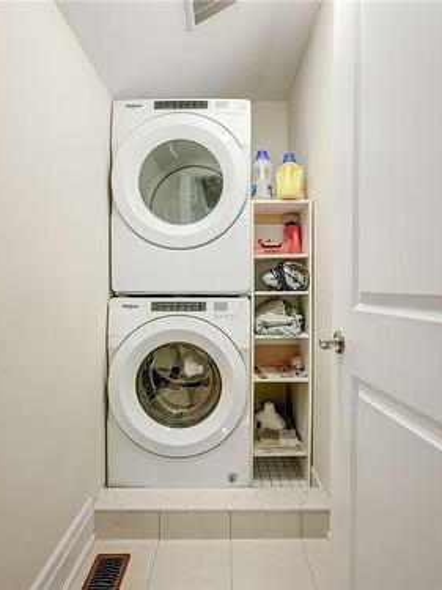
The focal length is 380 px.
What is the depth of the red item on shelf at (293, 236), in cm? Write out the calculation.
Edge pixels: (292, 222), (293, 253)
Real size ~ 15.9 cm
Size in the image = sqrt((293 - 292)**2 + (253 - 222)**2) = 31 px
Distance from the camera = focal length * real size / size in the image = 380 * 15.9 / 31 = 194.9 cm
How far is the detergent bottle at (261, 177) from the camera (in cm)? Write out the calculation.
Edge pixels: (262, 149), (262, 199)
Real size ~ 25.7 cm
Size in the image = 199 - 149 = 50 px
Distance from the camera = focal length * real size / size in the image = 380 * 25.7 / 50 = 195.3 cm
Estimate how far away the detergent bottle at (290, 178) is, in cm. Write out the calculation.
Edge pixels: (290, 151), (290, 200)
Real size ~ 23.4 cm
Size in the image = 200 - 151 = 49 px
Distance from the camera = focal length * real size / size in the image = 380 * 23.4 / 49 = 181.5 cm
